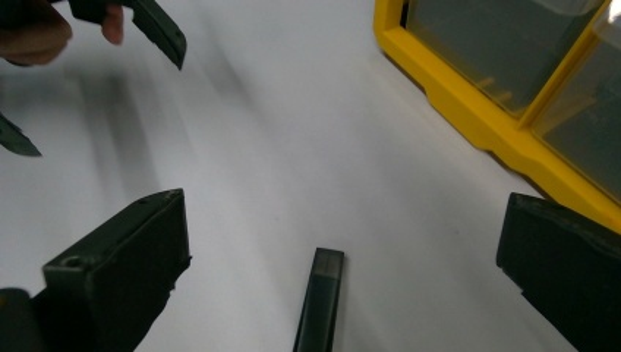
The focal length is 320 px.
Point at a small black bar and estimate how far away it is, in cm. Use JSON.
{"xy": [320, 304], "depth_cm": 15.9}
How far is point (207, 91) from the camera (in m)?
0.262
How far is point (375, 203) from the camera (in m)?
0.197
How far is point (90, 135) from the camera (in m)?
0.245
